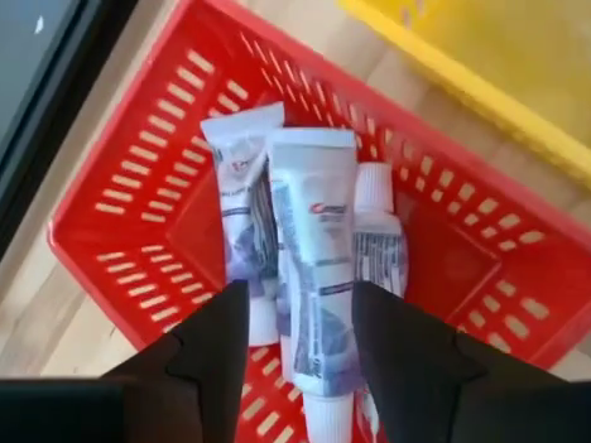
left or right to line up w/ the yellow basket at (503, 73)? right
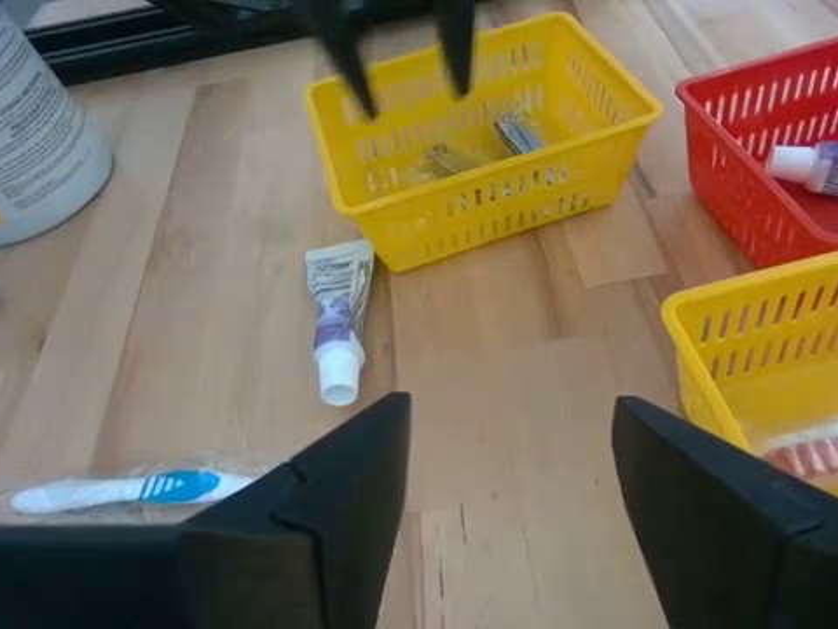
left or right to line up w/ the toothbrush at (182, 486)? left
